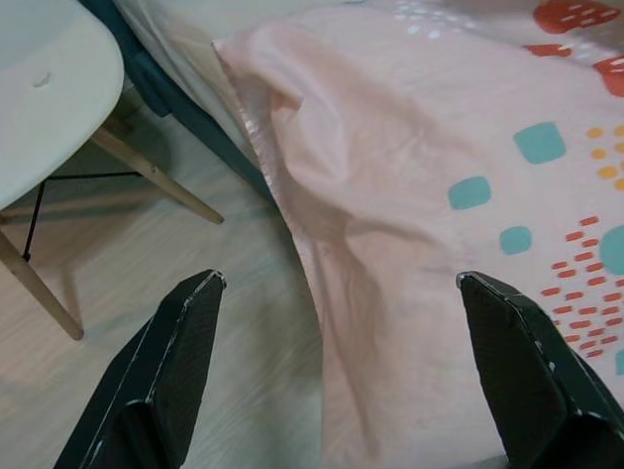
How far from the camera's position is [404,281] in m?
0.267

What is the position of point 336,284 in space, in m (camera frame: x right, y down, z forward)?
(0.019, 0.039, 0.320)

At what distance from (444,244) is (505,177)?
0.058m

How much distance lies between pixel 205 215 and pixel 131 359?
88.0 centimetres

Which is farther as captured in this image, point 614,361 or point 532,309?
point 614,361

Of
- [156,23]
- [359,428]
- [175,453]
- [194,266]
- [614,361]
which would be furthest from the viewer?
[194,266]

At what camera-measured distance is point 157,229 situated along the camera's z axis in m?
0.949

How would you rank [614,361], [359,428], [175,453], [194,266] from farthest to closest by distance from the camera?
[194,266], [359,428], [614,361], [175,453]

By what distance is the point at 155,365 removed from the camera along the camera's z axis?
0.072 m

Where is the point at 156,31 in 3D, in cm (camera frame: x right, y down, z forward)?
(-26.3, -34.5, 68.3)

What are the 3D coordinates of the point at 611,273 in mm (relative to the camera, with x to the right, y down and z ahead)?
(171, 22, 228)

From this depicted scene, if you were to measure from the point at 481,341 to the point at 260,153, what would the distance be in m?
0.311

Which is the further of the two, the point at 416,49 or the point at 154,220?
the point at 154,220

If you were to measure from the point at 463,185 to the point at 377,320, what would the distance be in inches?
4.19

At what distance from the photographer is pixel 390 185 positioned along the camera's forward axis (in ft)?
0.937

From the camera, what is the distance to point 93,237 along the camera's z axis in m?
0.953

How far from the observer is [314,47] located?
1.022 feet

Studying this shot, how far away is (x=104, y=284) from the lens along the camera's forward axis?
88.6cm

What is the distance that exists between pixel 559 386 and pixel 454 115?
248mm

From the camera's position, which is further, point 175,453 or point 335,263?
point 335,263

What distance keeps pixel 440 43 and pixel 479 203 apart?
0.131m

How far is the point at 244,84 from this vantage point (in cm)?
34.1

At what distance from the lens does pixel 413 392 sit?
0.261 m
